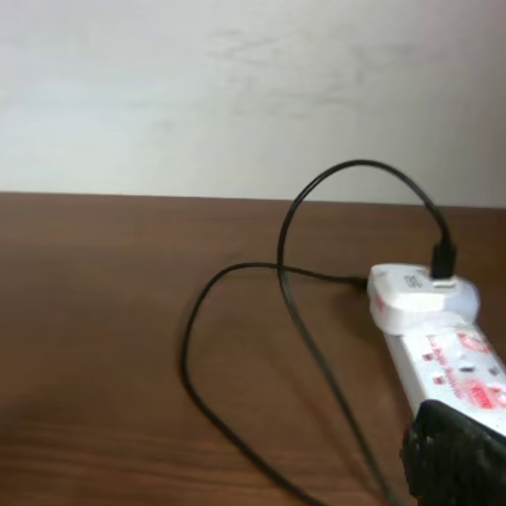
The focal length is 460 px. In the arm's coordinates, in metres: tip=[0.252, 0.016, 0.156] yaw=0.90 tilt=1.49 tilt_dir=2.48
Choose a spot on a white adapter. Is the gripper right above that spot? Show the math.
White adapter: at (423, 309)
Spot straight below the gripper: below the picture
Gap right in the picture ≈ 0.159 m
Gap up in the picture ≈ 0.202 m
Picture right, in the arm's axes = (cos(yaw), sin(yaw)) = (cos(0.90), sin(0.90)) = (0.622, 0.783)
Picture up, in the arm's axes = (-sin(yaw), cos(yaw)) = (-0.783, 0.622)
Move = gap right * picture right + gap up * picture up = 0.159 * (0.622, 0.783) + 0.202 * (-0.783, 0.622) = (-0.059, 0.250) m
Target = tip + move = (0.252, 0.016) + (-0.059, 0.250) = (0.193, 0.266) m
Distance to move = sqrt((-0.059)^2 + 0.250^2) = 0.257 m
Lined up (within 0.02 m)? 0.257 >= 0.02, so no
